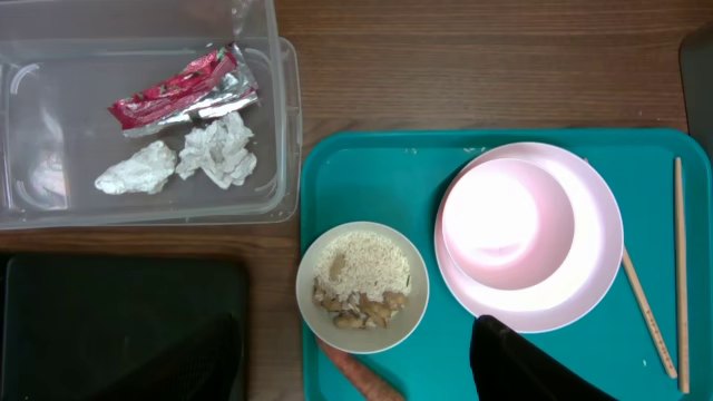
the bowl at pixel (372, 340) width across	12.0 cm
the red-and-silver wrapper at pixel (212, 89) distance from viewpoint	33.6 cm
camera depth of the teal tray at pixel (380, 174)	37.2 cm
